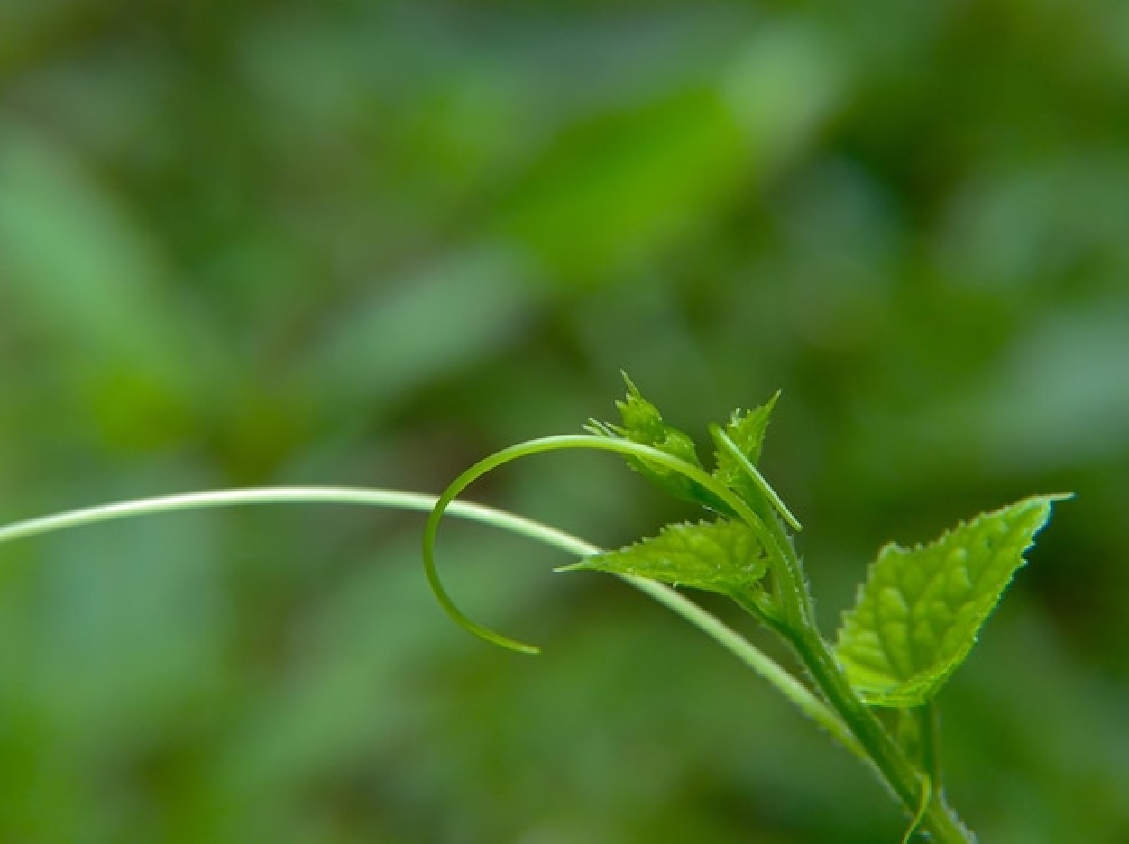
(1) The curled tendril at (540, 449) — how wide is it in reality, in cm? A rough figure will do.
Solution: 2 centimetres
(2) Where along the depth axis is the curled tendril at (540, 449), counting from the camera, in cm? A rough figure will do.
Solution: 19 centimetres
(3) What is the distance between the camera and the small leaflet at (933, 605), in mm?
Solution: 207 millimetres
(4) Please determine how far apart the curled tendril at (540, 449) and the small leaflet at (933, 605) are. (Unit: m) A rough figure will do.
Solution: 0.04 metres
